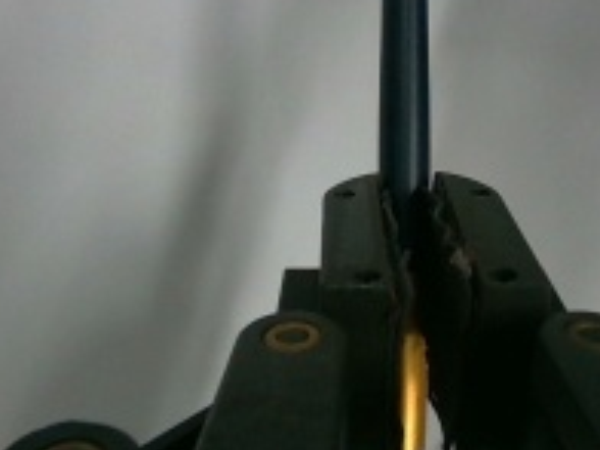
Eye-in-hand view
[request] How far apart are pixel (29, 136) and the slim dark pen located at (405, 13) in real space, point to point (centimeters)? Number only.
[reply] 11.1
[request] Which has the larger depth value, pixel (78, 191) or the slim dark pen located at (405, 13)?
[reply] pixel (78, 191)
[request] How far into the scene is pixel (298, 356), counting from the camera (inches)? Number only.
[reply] 2.6
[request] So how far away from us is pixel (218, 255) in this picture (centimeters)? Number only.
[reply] 17.3
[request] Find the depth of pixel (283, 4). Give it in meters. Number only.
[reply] 0.171
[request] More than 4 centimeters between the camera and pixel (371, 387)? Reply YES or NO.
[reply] YES
